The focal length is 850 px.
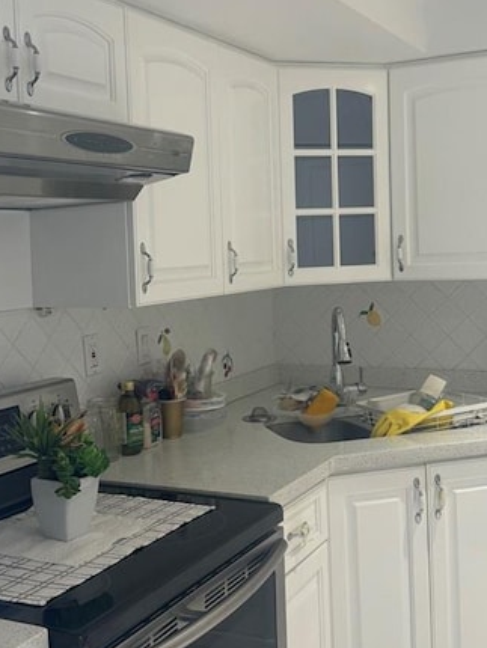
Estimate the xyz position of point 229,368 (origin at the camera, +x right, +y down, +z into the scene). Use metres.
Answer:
(-0.05, 0.16, 3.19)

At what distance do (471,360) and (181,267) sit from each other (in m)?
1.43

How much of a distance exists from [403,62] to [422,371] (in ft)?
3.81

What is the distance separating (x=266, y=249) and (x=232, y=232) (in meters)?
0.23

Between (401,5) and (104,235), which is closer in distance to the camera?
(104,235)

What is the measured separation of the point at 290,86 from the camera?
2.82 meters

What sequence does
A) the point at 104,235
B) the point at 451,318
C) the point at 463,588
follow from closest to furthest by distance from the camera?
the point at 104,235, the point at 463,588, the point at 451,318

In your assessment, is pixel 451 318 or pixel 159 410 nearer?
pixel 159 410

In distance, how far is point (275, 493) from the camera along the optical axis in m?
2.07

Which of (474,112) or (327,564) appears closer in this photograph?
(327,564)

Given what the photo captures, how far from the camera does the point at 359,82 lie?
291cm

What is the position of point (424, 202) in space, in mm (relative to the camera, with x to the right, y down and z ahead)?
(627, -421, 2936)

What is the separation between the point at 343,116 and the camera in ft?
9.54

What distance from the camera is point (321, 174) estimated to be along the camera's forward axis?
2.89 m

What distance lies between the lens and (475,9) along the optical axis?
2.76m

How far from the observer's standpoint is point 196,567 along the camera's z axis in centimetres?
168

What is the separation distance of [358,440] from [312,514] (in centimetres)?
39

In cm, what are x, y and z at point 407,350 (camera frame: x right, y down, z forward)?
(64, 10, 333)

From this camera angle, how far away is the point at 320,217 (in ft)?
9.52

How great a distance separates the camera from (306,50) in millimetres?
2669

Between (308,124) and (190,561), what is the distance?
167 centimetres

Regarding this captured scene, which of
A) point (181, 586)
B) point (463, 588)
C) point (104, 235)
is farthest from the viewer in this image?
point (463, 588)

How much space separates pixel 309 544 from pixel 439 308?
4.30 ft
